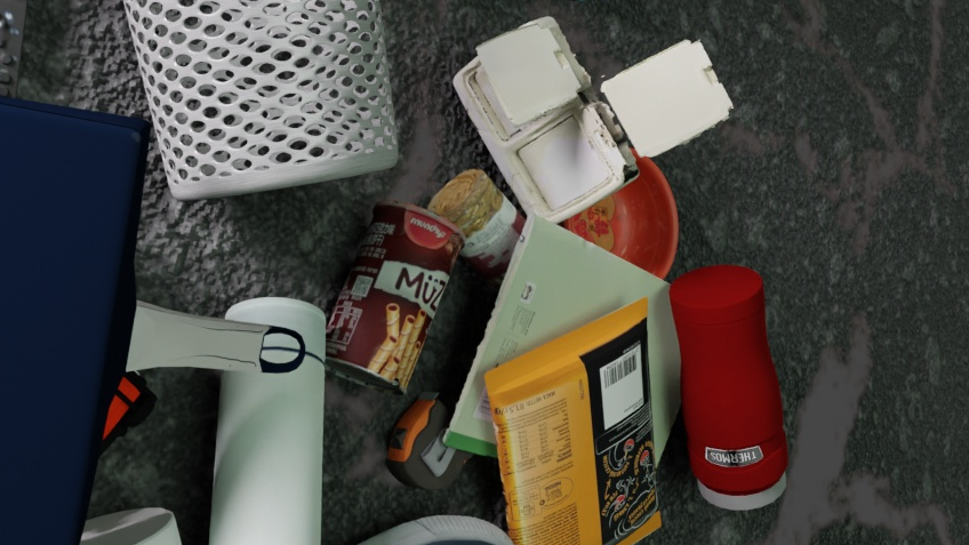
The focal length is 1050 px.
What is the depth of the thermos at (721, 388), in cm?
90.1
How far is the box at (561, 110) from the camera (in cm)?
74.2
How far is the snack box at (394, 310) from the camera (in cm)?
73.7
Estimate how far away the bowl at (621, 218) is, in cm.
88.7
